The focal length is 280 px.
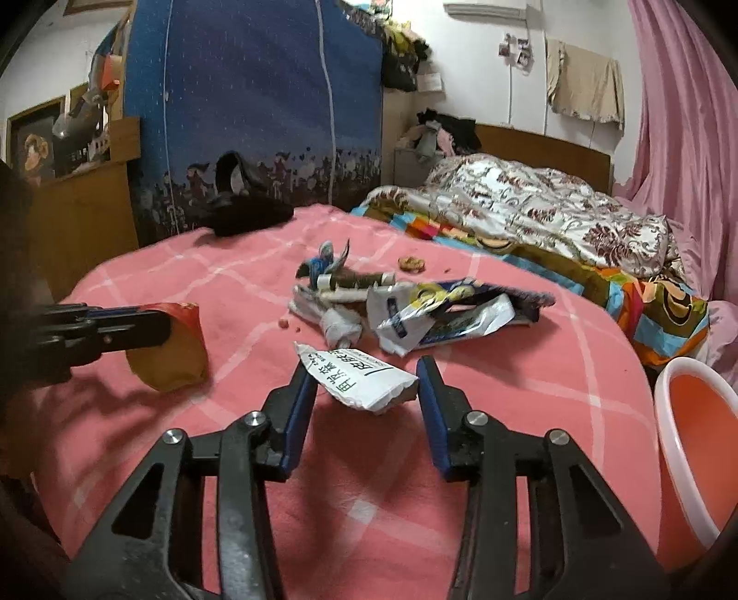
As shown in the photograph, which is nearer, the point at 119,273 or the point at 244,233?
the point at 119,273

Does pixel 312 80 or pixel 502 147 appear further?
pixel 502 147

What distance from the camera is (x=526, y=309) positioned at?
7.35 inches

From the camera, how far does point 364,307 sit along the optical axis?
6.80 inches

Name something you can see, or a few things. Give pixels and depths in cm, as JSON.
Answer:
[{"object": "biscuit", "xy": [412, 263], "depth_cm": 28.7}, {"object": "wrapper", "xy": [178, 360], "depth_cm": 13.1}, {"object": "white printed packet", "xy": [365, 381], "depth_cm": 10.4}]

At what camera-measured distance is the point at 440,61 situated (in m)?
1.938

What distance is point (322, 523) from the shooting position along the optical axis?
0.282 ft

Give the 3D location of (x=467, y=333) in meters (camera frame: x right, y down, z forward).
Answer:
(0.059, 0.022, 0.151)

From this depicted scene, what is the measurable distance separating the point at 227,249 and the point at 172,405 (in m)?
0.222

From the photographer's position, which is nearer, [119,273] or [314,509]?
[314,509]

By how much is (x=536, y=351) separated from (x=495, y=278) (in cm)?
11.8

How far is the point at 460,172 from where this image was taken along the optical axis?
1242mm

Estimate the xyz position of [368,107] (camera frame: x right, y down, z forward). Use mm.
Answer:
(33, -1185, 1525)

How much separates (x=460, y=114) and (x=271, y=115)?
2006 millimetres

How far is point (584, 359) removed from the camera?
0.155 m

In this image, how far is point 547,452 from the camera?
59 mm

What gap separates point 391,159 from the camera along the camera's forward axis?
6.983 feet
